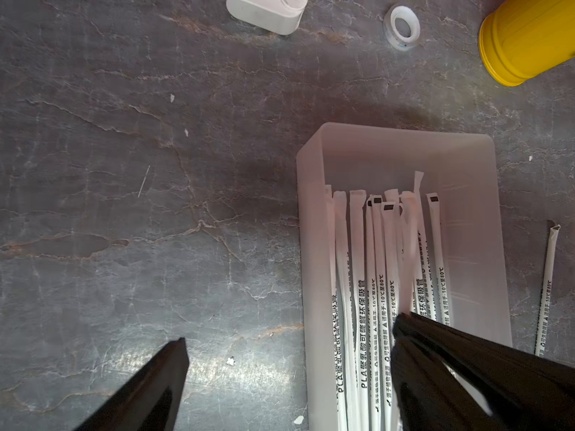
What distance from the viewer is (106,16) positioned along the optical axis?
19.6 cm

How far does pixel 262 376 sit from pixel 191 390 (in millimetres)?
57

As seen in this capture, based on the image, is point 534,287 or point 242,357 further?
point 534,287

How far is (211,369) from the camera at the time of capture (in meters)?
0.199

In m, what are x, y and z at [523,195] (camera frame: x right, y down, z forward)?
(0.302, -0.024, 0.310)

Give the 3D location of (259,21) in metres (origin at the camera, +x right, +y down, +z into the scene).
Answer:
(-0.026, -0.168, 0.221)

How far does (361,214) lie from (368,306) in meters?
0.082

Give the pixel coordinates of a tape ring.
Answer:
[402,27]

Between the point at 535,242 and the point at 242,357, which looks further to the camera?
the point at 535,242

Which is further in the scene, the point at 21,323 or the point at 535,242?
the point at 535,242

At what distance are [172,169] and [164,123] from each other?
0.122ft

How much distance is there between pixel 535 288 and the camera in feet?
1.000

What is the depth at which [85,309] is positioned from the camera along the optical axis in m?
0.179

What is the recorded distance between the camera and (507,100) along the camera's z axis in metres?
0.313

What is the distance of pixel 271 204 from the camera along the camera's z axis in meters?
0.222

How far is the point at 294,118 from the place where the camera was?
0.766 ft

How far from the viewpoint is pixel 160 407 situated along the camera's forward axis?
81 mm

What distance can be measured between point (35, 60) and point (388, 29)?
12.80 inches
